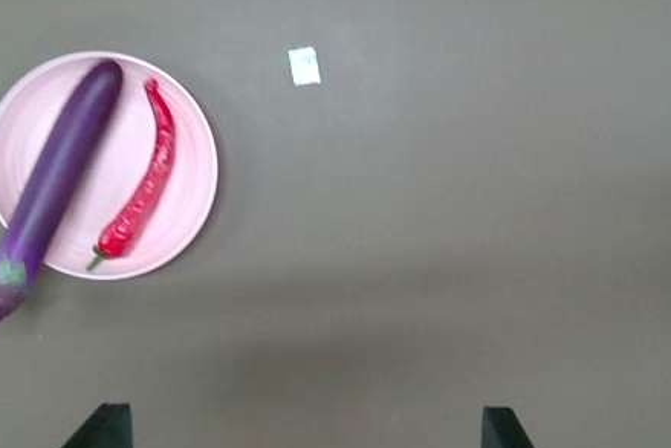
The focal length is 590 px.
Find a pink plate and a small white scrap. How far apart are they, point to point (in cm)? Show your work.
Pink plate: pixel (193, 167), depth: about 53.2 cm
Small white scrap: pixel (304, 68), depth: about 54.3 cm
Offset across the image: about 13.5 cm
Depth offset = 54.3 - 53.2 = 1.1 cm
Total distance = sqrt(offset across the image^2 + depth offset^2) = sqrt(13.5^2 + 1.1^2) = 13.5 cm
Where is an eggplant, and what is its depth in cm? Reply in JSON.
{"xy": [60, 179], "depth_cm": 48.8}
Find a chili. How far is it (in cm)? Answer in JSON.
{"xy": [155, 178], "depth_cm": 52.5}
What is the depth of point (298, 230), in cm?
55.3
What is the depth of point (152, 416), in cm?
55.5
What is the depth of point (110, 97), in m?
0.50
